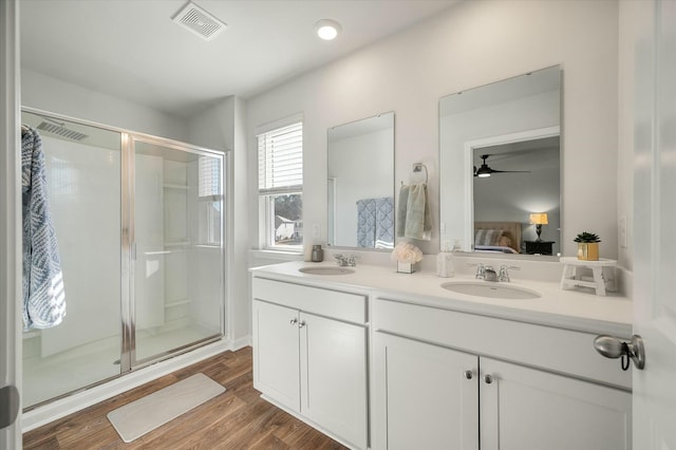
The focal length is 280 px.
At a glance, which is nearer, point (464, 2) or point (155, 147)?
point (464, 2)

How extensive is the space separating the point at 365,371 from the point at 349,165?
1.39m

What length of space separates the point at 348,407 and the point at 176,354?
5.73ft

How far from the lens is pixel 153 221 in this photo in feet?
8.69

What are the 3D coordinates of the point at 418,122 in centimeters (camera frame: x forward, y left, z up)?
(180, -52, 66)

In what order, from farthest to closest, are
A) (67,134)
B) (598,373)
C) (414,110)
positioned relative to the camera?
(67,134)
(414,110)
(598,373)

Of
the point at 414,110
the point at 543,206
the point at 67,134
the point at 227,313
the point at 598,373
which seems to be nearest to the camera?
the point at 598,373

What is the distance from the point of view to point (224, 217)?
282cm

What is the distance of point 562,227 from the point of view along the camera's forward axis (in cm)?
137

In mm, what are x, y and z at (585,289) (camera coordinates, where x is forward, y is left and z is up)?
(1230, -1094, -287)

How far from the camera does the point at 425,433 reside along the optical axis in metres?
1.19

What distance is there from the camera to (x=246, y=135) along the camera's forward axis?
2840mm

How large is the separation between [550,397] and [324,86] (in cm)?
231

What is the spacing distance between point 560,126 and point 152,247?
126 inches

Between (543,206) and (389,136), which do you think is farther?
(389,136)

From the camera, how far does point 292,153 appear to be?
8.29ft

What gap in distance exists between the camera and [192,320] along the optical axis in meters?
2.82

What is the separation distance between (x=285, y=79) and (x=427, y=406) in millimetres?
2573

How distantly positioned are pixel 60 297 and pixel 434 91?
2.45 metres

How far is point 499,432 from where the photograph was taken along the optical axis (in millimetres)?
1034

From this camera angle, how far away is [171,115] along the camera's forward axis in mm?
3223

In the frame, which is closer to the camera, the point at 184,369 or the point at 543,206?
the point at 543,206

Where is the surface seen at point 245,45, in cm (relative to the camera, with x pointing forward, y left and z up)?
(200, 66, 129)
